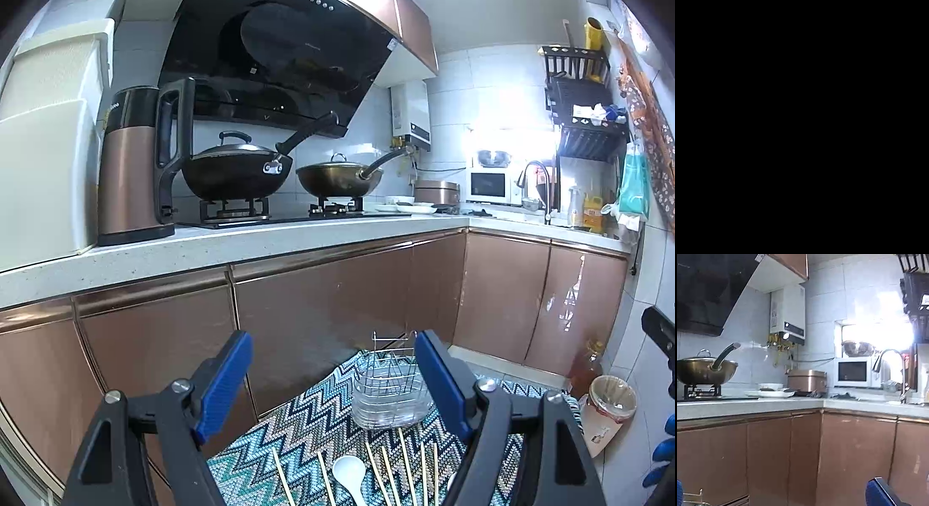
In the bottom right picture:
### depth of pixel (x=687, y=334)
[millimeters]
1135 millimeters

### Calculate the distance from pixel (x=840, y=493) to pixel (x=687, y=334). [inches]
52.0 inches

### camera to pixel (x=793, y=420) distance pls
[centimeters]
104.2 centimeters

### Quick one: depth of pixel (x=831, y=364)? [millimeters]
1879 millimeters

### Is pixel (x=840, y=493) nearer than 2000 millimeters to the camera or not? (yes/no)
yes

